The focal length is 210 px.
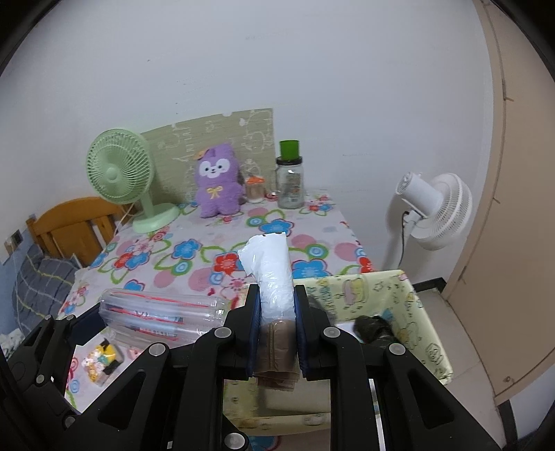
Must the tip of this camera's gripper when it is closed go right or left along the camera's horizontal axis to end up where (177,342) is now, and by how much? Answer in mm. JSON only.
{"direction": "left", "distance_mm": 61}

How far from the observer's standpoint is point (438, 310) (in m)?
0.988

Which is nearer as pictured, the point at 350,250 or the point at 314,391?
the point at 314,391

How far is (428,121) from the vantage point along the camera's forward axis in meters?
0.569

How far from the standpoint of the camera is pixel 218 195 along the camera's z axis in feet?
1.860

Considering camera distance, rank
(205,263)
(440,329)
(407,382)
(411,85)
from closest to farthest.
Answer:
(407,382)
(205,263)
(411,85)
(440,329)

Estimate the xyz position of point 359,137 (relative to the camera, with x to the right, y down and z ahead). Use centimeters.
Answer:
(27.8, -33.6, 62.0)

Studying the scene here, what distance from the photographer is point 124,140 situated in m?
0.381

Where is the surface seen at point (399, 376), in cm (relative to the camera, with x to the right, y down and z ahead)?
(4.0, 4.5, 5.0)

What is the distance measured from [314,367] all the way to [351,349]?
0.048ft

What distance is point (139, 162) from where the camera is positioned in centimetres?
42.8

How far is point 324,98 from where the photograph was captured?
0.550 metres

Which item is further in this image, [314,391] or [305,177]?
[305,177]

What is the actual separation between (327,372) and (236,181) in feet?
1.934

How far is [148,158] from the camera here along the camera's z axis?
1.440ft

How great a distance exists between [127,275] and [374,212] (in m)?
0.846

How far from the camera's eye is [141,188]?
47.4cm

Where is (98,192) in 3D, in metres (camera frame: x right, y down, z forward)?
(-0.504, -0.130, 0.441)

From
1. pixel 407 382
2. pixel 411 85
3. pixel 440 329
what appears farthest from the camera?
pixel 440 329

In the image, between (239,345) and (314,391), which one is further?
(314,391)

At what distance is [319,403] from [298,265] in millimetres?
257

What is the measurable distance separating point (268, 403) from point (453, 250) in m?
1.280

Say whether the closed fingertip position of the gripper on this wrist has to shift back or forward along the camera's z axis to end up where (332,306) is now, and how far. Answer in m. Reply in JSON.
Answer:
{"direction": "forward", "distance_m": 0.118}

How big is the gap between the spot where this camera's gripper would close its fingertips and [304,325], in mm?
47

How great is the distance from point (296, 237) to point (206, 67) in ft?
1.886

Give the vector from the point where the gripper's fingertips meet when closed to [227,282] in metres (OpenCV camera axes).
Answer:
(-0.089, 0.044, 0.246)

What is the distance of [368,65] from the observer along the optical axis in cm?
47.7
